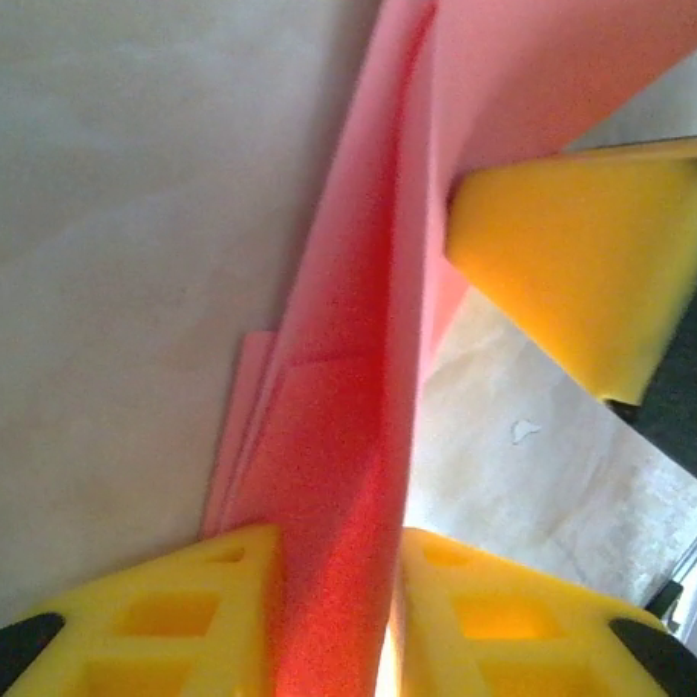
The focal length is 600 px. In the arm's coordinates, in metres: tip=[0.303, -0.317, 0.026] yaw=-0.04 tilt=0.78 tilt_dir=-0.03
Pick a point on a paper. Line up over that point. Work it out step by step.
Paper: pixel (342, 424)
Going straight down, the gripper lands at: (315, 538)
Error right in the picture ≈ 0.007 m
Error up in the picture ≈ 0.017 m
Picture right, in the arm's axes = (cos(yaw), sin(yaw)) = (cos(-0.04), sin(-0.04)) = (0.999, -0.040)
Picture up, in the arm's axes = (-sin(yaw), cos(yaw)) = (0.040, 0.999)
Move = error right × picture right + error up × picture up = 0.007 × (0.999, -0.040) + 0.017 × (0.040, 0.999) = (0.008, 0.017) m
New position = tip + move = (0.303, -0.317) + (0.008, 0.017) = (0.311, -0.300) m
Distance to move = √(0.008² + 0.017²) = 0.019 m
Lined up before moving (within 0.02 m)? 0.019 < 0.02, so yes
